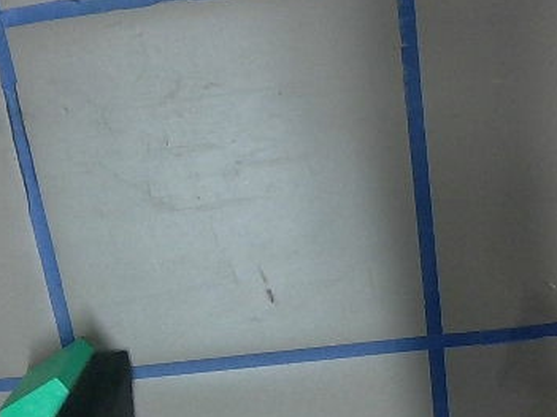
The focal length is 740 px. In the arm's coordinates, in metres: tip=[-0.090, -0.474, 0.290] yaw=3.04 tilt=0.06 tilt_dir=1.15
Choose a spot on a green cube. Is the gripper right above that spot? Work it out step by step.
Green cube: at (37, 398)
Where the gripper would land: (338, 121)
Error right in the image ~ -0.181 m
Error up in the image ~ -0.156 m
Image right, in the arm's axes = (cos(yaw), sin(yaw)) = (cos(3.04), sin(3.04)) = (-0.995, 0.101)
Image up, in the arm's axes = (-sin(yaw), cos(yaw)) = (-0.101, -0.995)
Move = error right * image right + error up * image up = -0.181 * (-0.995, 0.101) + (-0.156) * (-0.101, -0.995) = (0.196, 0.137) m
New position = tip + move = (-0.090, -0.474) + (0.196, 0.137) = (0.106, -0.337) m
Length of the move = sqrt(0.196**2 + 0.137**2) = 0.239 m
Lined up (within 0.02 m)? 0.239 >= 0.02, so no
